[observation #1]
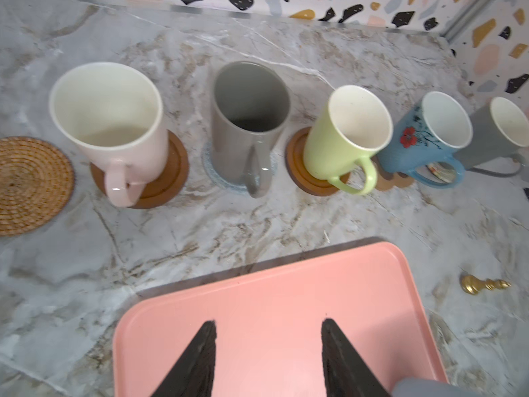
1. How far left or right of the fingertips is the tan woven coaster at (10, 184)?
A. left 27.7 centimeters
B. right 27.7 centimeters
A
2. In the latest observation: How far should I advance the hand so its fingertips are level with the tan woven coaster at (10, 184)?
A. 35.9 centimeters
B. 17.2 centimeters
B
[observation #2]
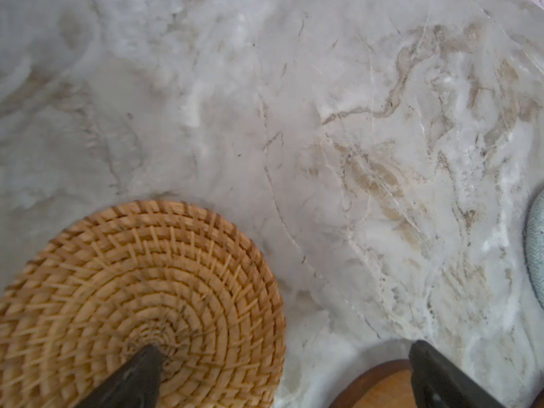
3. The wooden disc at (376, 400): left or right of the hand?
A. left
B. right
B
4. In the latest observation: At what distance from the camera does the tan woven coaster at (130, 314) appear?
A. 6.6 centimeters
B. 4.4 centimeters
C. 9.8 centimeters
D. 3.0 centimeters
C
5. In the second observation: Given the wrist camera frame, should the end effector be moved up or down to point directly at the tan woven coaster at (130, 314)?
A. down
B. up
B
